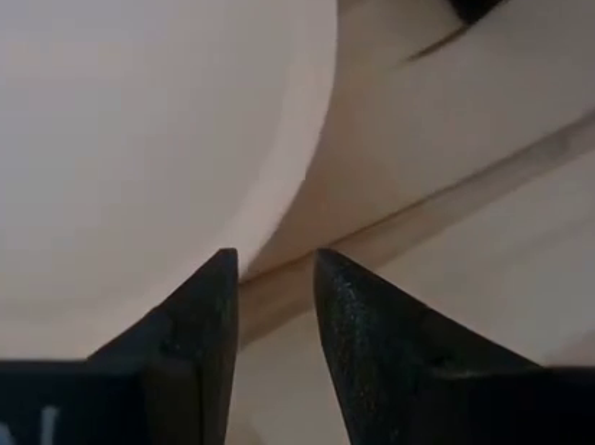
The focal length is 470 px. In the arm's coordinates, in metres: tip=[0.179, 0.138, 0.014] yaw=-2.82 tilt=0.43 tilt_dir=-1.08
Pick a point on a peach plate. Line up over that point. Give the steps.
Peach plate: at (35, 114)
Where the gripper would land: (281, 262)
Error right in the picture ≈ -0.072 m
Error up in the picture ≈ 0.043 m
Picture right, in the arm's axes = (cos(yaw), sin(yaw)) = (cos(-2.82), sin(-2.82)) = (-0.949, -0.316)
Picture up, in the arm's axes = (-sin(yaw), cos(yaw)) = (0.316, -0.949)
Move = error right × picture right + error up × picture up = -0.072 × (-0.949, -0.316) + 0.043 × (0.316, -0.949) = (0.082, -0.018) m
Goal = tip + move = (0.179, 0.138) + (0.082, -0.018) = (0.261, 0.120) m
Length of the move = √(0.082² + (-0.018)²) = 0.084 m
Lined up to begin with (within 0.02 m)? 0.084 ≥ 0.02, so no
